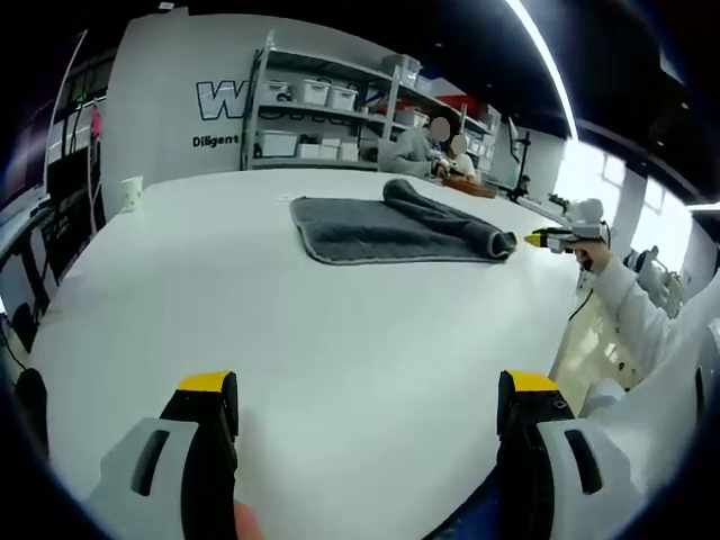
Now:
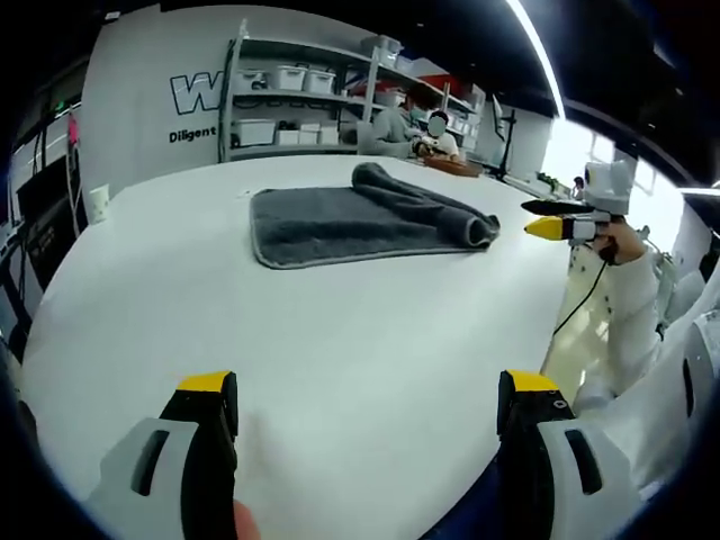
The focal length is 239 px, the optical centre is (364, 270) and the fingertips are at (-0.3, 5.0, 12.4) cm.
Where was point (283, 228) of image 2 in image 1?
[334, 229]
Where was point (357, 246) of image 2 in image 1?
[397, 250]
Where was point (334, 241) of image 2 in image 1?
[377, 244]
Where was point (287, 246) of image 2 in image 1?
[336, 246]
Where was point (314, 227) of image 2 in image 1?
[362, 231]
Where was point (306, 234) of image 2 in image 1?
[353, 236]
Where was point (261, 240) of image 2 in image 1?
[313, 238]
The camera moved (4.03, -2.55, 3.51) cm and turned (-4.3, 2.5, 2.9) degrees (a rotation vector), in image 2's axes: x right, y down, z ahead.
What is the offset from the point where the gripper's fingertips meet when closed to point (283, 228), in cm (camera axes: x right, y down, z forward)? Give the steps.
Match in image 1: (334, 229)
Lens distortion: too large to triangulate
Depth ≈ 29.5 cm
Right of the camera ≈ -10.5 cm
Down from the camera ≈ -5.5 cm
From the fingertips = (right, down, depth) - fingertips = (-10.5, -5.5, 29.5) - (-0.3, 5.0, 12.4) = (-10.2, -10.5, 17.1) cm
Between the fingers? no
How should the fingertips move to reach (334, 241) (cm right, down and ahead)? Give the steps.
Match in image 1: (377, 244)
Lens distortion: small
Corrected for the turn = (377, 244) rotated by (4.3, -2.5, -2.9) degrees = (365, 225)
Shift in x = 365 - 334 = 31 px
Pixels from centre = 365 - 364 = 1 px
Depth = (focal length × move right - pixels from centre × move ahead) / shift = (239 × 4.03 - 1 × 3.51) / 31 = (963.17 - 3.51) / 31 = 959.66 / 31 = 31.0 cm
Right of the camera = (x - centre x) × depth / focal length = (334 - 364) × 31.0 / 239 = -3.9 cm
Down from the camera = (y - centre y) × depth / focal length = (241 - 270) × 31.0 / 239 = -3.8 cm
From the fingertips = (right, down, depth) - fingertips = (-3.9, -3.8, 31.0) - (-0.3, 5.0, 12.4) = (-3.6, -8.8, 18.6) cm
Between the fingers? no
